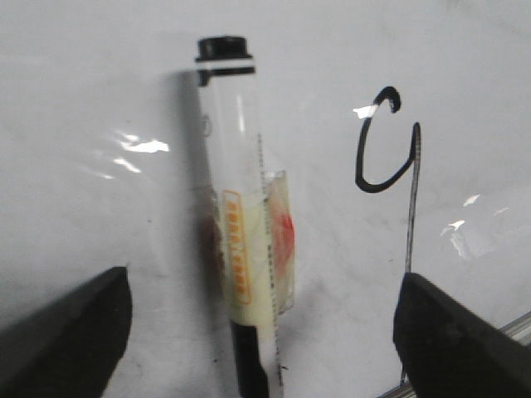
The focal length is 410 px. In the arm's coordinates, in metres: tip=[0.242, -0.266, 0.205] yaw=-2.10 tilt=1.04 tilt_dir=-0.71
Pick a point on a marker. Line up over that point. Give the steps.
Marker: pixel (227, 78)
Where the gripper would land: (256, 308)
Gap right in the image ≈ -0.025 m
Gap up in the image ≈ 0.039 m
Image right, in the arm's axes = (cos(yaw), sin(yaw)) = (cos(-2.10), sin(-2.10)) = (-0.505, -0.863)
Image up, in the arm's axes = (-sin(yaw), cos(yaw)) = (0.863, -0.505)
Move = gap right × image right + gap up × image up = -0.025 × (-0.505, -0.863) + 0.039 × (0.863, -0.505) = (0.046, 0.002) m
Target = tip + move = (0.242, -0.266) + (0.046, 0.002) = (0.288, -0.264) m
Distance to move = √(0.046² + 0.002²) = 0.046 m
Lined up before moving (within 0.02 m)? 0.046 ≥ 0.02, so no
